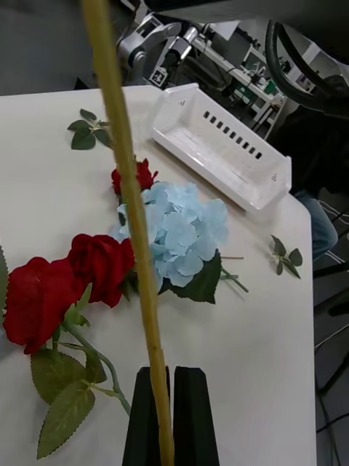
Prompt: Which vertical rule-of-thirds line is the red flower at (x=105, y=263) nearer to: right or left?
(A) left
(B) right
Response: (A)

Prompt: For an observer way out past the red bloom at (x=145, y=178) and the red flower at (x=105, y=263), facing the camera, which would be the background object, the red flower at (x=105, y=263) or the red bloom?
(A) the red flower
(B) the red bloom
Response: (A)

Prompt: Would the red flower at (x=105, y=263) get closer to the centre if the camera's view shifted right?
(A) no
(B) yes
Response: (A)

Prompt: Does `assert z(the red flower at (x=105, y=263)) <= z(the red bloom)` pass, with z the distance along the camera's optical axis?
(A) yes
(B) no
Response: (A)

